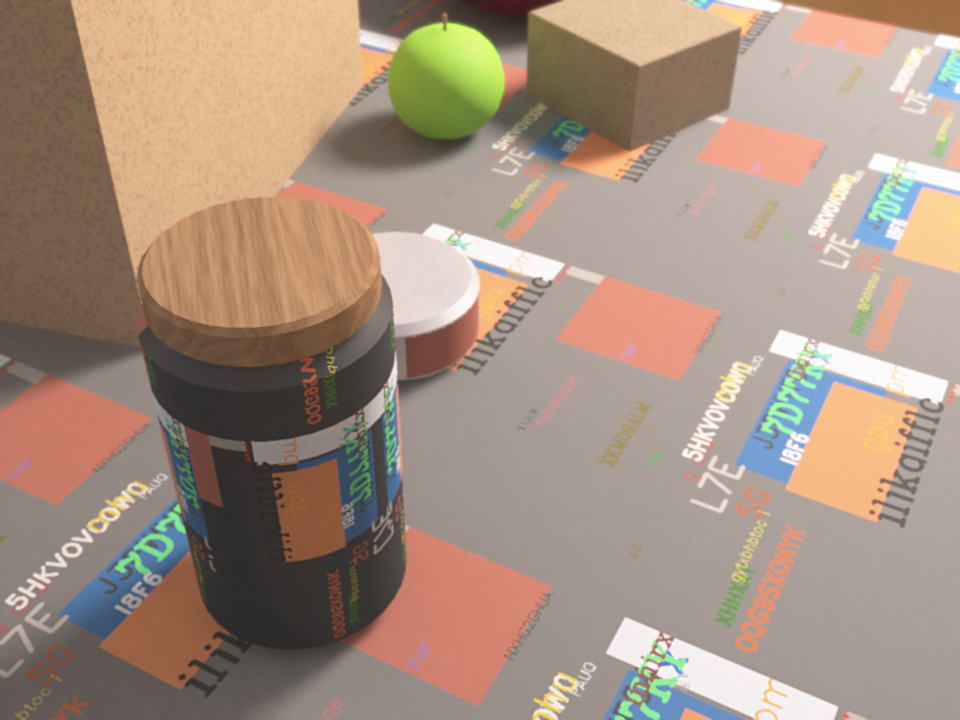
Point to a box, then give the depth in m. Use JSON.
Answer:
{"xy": [631, 65], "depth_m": 0.681}

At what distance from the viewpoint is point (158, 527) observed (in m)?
0.473

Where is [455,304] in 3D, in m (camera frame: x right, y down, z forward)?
(-0.012, -0.026, 0.534)

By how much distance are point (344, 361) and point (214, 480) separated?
6.2 cm

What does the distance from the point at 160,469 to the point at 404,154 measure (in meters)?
0.292

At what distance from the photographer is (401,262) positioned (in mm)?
560

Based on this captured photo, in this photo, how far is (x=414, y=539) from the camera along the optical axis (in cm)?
46.9

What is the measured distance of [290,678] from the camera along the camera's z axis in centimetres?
41.7

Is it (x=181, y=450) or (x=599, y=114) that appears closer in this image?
(x=181, y=450)

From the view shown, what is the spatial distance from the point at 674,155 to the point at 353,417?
414 mm

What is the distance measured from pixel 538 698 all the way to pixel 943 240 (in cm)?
38.3

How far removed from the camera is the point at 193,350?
13.23 inches

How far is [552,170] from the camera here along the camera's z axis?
0.697 m

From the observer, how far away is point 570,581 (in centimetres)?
45.2

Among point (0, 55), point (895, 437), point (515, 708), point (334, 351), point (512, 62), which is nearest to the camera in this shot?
point (334, 351)

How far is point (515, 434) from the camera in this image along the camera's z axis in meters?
0.517

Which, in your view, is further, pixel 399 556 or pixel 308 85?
pixel 308 85

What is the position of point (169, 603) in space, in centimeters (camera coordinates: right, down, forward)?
(-12.1, 9.5, 44.3)
